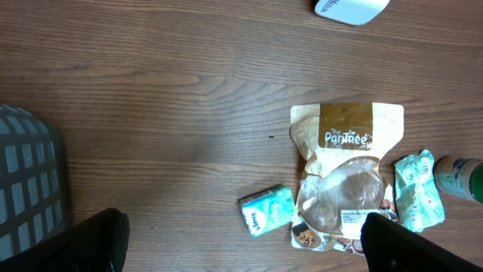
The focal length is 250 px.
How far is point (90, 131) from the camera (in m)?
0.329
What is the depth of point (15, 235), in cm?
20.2
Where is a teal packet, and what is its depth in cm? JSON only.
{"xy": [418, 200], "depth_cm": 39.0}
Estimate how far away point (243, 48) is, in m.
0.358
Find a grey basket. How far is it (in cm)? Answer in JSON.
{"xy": [34, 211], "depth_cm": 23.3}
